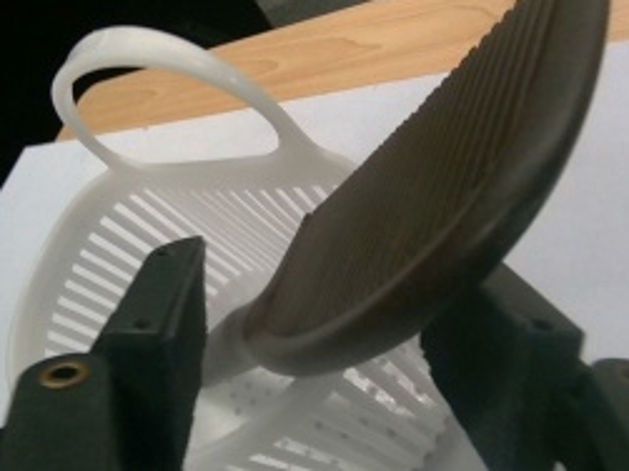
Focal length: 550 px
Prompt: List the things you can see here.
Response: Gripper fingers, dark ridged object, white plastic basket, white surface, wooden surface

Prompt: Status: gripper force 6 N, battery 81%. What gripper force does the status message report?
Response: The reported gripper force is 6 N.

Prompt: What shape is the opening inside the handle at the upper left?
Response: A rounded, elongated loop

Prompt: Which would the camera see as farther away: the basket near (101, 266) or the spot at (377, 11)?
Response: The spot at (377, 11).

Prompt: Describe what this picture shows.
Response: A robot gripper holds a dark, ridged object with a curved rim above a white slotted plastic basket on a white surface.

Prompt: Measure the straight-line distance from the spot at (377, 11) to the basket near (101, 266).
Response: 249 mm.

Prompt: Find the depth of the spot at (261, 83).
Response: 387 mm.

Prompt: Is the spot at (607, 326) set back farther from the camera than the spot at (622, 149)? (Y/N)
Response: N.

